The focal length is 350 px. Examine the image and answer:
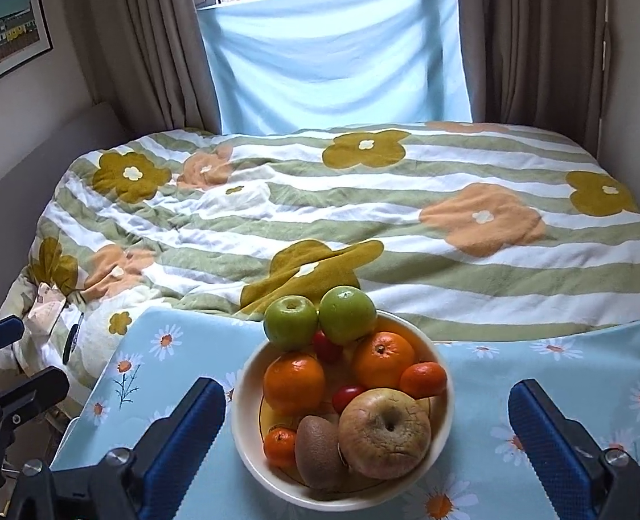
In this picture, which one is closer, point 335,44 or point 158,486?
point 158,486

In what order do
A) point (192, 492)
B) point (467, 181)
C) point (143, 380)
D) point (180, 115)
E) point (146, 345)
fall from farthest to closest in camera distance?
point (180, 115) → point (467, 181) → point (146, 345) → point (143, 380) → point (192, 492)

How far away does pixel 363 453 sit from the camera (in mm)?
217

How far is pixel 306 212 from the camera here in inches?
35.61

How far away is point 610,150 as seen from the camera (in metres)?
0.914

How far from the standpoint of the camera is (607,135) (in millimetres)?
917

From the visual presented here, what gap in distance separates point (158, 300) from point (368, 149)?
2.418 feet

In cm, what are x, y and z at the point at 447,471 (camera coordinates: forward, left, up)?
(24.3, -10.4, -17.9)

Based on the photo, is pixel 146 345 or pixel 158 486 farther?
pixel 146 345

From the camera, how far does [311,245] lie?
31.29 inches

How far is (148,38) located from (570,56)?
66.35 inches

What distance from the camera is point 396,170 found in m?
0.941

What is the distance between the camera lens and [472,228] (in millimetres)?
712

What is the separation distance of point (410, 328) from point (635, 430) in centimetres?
26.2

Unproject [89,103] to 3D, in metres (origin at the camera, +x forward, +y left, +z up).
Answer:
(1.310, 1.146, 0.774)

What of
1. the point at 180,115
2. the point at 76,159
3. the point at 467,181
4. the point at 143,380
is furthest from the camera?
the point at 180,115

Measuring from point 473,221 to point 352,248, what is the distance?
0.926ft

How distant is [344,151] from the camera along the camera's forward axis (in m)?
1.065

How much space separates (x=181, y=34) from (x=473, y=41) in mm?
1175

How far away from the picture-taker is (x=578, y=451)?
0.201 ft

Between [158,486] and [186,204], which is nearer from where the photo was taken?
[158,486]

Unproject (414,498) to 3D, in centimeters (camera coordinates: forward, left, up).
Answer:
(23.3, -7.3, -19.7)

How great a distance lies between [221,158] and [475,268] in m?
0.978
